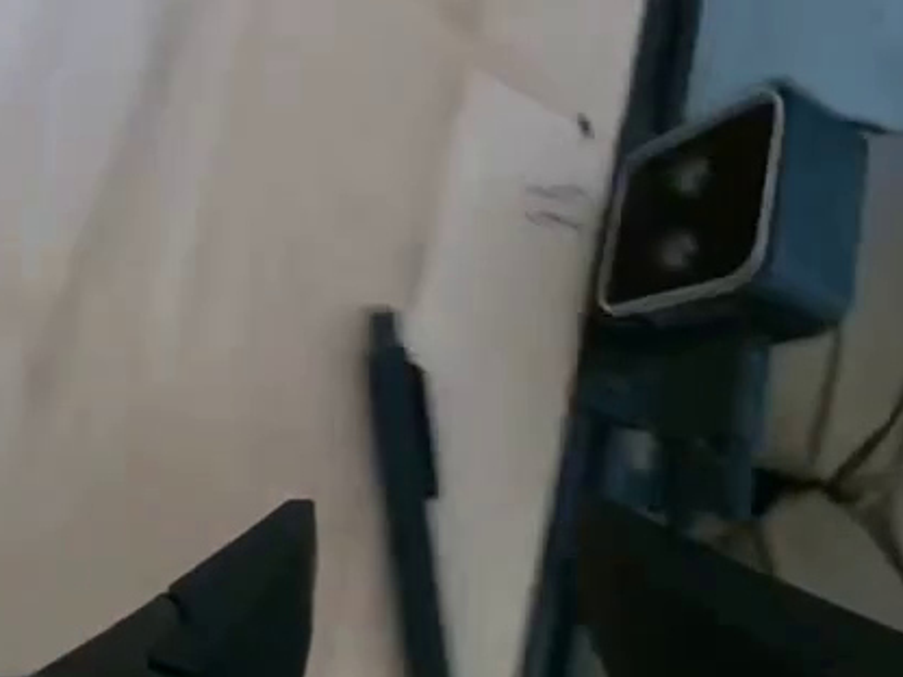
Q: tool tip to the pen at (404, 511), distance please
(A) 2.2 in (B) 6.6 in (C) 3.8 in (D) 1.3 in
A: D
